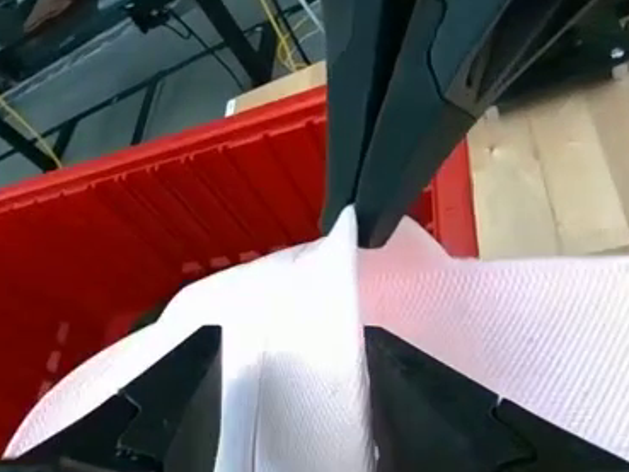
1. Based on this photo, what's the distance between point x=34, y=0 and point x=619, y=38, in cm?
195 centimeters
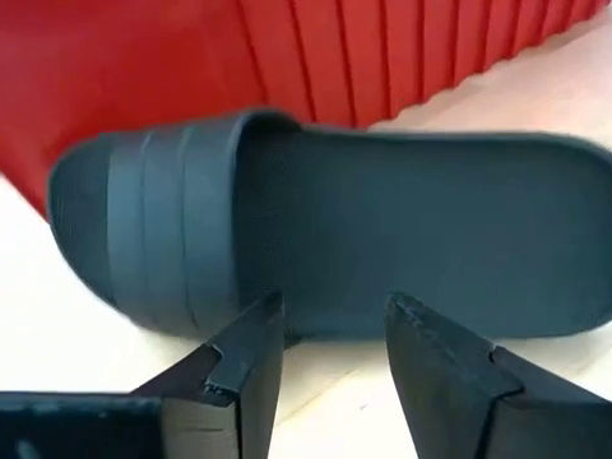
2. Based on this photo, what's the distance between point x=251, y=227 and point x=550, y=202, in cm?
11 centimeters
